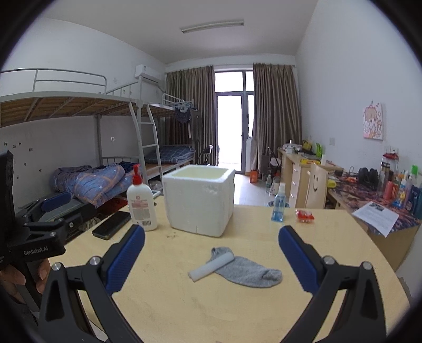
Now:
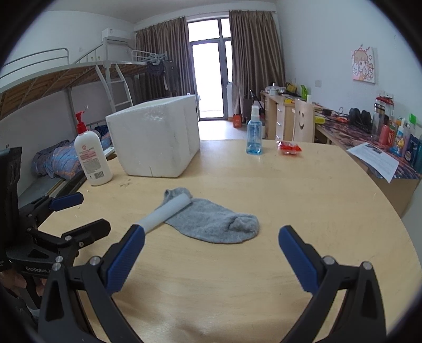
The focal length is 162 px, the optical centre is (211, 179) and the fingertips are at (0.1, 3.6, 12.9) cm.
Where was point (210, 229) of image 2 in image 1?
[250, 278]
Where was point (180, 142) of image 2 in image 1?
[225, 210]
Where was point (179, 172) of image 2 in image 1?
[220, 233]
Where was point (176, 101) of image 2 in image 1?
[227, 178]
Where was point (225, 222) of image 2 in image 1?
[260, 274]
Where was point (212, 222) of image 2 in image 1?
[250, 273]
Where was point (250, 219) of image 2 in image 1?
[277, 272]
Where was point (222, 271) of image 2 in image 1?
[258, 305]
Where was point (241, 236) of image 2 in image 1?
[270, 282]
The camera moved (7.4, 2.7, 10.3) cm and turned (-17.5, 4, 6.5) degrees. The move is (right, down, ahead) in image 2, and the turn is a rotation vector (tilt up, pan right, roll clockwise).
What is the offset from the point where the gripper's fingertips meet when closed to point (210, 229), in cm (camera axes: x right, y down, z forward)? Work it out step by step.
Same point in image 1: (250, 278)
Lens distortion: too large to triangulate
Depth ≈ 21.8 cm
Right of the camera ≈ -0.1 cm
Down from the camera ≈ 6.9 cm
Offset = (right, down, depth) − fingertips = (-0.1, 6.9, 21.8) − (0.1, 3.6, 12.9) = (-0.2, 3.3, 8.9) cm
Between the fingers? no
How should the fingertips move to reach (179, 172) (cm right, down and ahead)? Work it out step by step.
Same point in image 1: (220, 233)
Lens distortion: too large to triangulate
Depth ≈ 34.7 cm
Right of the camera ≈ -7.0 cm
Down from the camera ≈ -1.6 cm
Offset = (right, down, depth) − fingertips = (-7.0, -1.6, 34.7) − (0.1, 3.6, 12.9) = (-7.1, -5.2, 21.8) cm
Between the fingers? no
